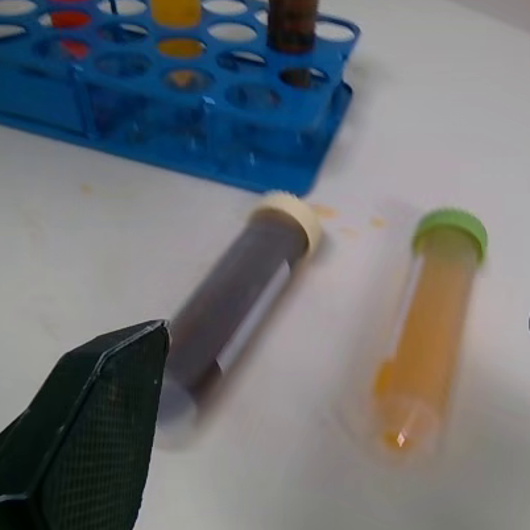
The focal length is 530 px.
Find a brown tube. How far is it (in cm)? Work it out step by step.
Pixel: (236, 313)
Edges: (196, 287), (255, 330)
Span in pixels = sqrt((255 - 196)**2 + (330 - 287)**2) = 73 px
Physical span ~ 3.0 cm
Distance from the camera = focal length * physical span / span in pixels = 530 * 3.0 / 73 = 21.8 cm
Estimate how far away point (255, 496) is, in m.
0.17
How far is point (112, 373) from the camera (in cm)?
7.4
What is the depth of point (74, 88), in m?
0.26
